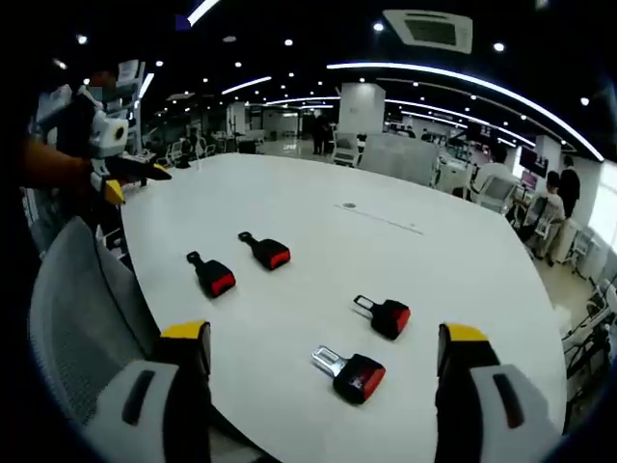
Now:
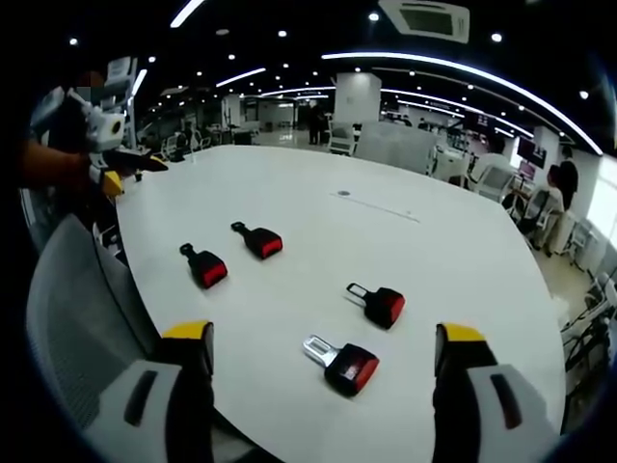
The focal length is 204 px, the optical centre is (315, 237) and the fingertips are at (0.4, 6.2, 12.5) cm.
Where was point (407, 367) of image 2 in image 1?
[412, 377]
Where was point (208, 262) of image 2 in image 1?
[216, 272]
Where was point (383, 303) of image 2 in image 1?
[389, 315]
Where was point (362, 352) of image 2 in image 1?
[370, 362]
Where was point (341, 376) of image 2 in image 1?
[349, 385]
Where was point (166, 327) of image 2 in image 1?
[164, 327]
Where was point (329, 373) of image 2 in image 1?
[337, 383]
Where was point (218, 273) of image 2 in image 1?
[226, 282]
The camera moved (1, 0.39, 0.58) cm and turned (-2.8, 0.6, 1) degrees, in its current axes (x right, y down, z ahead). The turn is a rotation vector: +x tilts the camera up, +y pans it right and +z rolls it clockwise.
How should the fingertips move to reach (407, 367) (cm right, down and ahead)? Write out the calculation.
In image 1: (412, 377)
Lens distortion: too large to triangulate
Estimated depth: about 19.6 cm
Right of the camera: about 11.4 cm
Down from the camera: about 16.3 cm
Offset = (right, down, depth) - fingertips = (11.4, 16.3, 19.6) - (0.4, 6.2, 12.5) = (11.0, 10.1, 7.1) cm
Would closing now pinch that exact spot? no
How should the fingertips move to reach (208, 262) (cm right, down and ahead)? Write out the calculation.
In image 1: (216, 272)
Lens distortion: small
Corrected for the turn = (216, 272) rotated by (2.8, -0.6, -1) degrees = (215, 264)
Shift in x = 215 - 208 = 7 px, too small to triangulate
Estimated depth: about 30.1 cm
Right of the camera: about -17.5 cm
Down from the camera: about 4.3 cm
Offset = (right, down, depth) - fingertips = (-17.5, 4.3, 30.1) - (0.4, 6.2, 12.5) = (-17.9, -1.9, 17.6) cm
Would closing now pinch that exact spot? no
